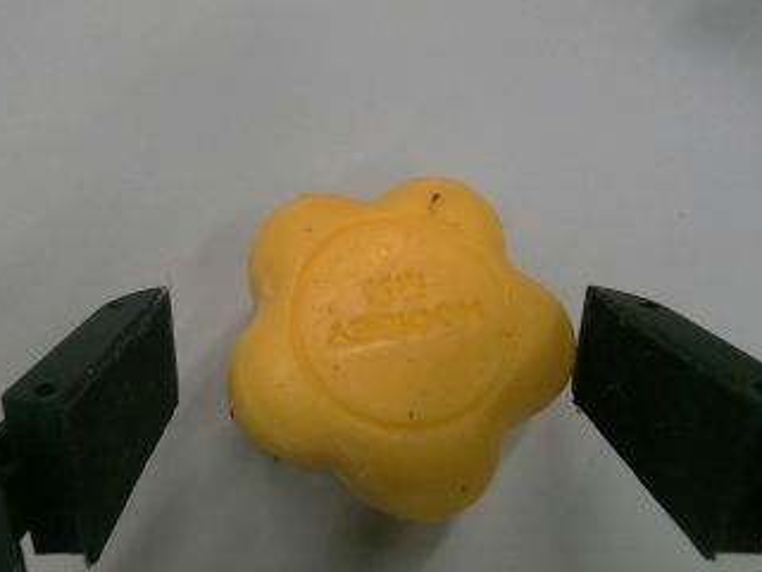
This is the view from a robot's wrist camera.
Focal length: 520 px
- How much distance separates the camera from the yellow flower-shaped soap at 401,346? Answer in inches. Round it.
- 3 in
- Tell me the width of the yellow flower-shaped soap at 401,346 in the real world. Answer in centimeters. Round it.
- 6 cm
